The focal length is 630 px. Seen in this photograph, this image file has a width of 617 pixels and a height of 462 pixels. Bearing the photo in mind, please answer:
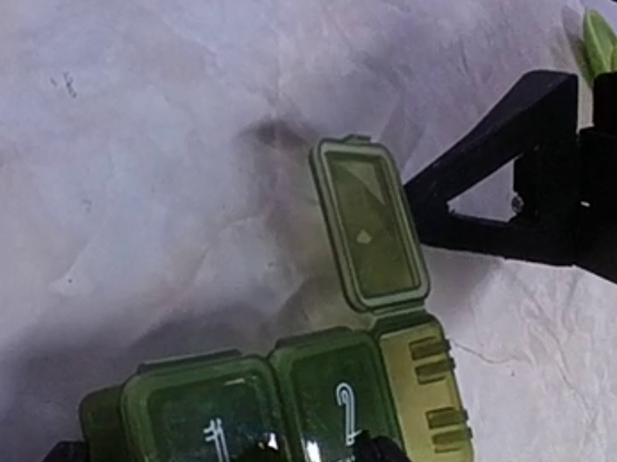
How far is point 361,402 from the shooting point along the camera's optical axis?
0.378ft

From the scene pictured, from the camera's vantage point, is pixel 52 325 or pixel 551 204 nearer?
pixel 52 325

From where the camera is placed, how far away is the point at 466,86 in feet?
0.857

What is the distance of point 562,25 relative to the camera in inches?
17.48

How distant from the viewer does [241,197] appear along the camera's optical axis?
0.147m

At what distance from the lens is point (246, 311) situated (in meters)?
0.137

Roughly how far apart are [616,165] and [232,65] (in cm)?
12.8

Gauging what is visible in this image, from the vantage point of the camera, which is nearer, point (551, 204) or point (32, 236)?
point (32, 236)

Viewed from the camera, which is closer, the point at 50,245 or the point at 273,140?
the point at 50,245

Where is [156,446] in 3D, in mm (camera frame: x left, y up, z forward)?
(21, -31, 84)

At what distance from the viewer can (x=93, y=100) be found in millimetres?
125

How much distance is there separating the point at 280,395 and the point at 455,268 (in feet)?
0.375

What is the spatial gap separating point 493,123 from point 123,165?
109 millimetres

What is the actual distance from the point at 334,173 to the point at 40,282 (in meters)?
0.069

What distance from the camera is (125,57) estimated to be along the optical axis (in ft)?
0.442

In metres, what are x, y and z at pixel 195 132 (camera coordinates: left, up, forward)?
(0.026, 0.023, 0.143)

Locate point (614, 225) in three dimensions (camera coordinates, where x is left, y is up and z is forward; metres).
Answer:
(-0.101, -0.001, 0.193)

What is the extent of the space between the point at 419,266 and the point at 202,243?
2.10 inches

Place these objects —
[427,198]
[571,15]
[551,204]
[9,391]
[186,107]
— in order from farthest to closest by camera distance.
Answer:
[571,15]
[551,204]
[427,198]
[186,107]
[9,391]

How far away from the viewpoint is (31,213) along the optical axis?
107 millimetres

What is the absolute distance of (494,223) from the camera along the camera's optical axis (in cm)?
18.8

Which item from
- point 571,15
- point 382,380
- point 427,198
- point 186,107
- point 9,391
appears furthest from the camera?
point 571,15

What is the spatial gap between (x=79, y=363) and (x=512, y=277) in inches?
6.78
